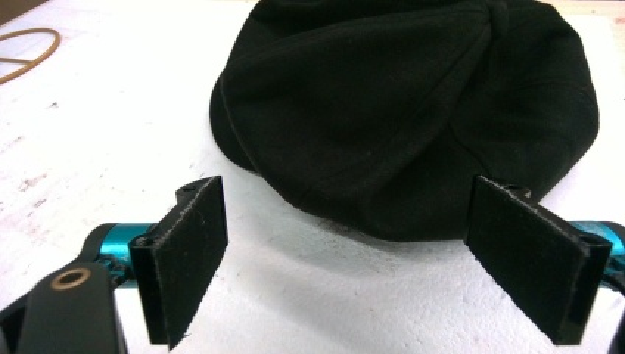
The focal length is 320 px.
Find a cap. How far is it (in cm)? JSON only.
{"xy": [398, 103], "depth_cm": 15.9}
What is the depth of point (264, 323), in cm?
16.1
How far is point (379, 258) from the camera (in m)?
0.17
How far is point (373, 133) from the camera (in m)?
0.16
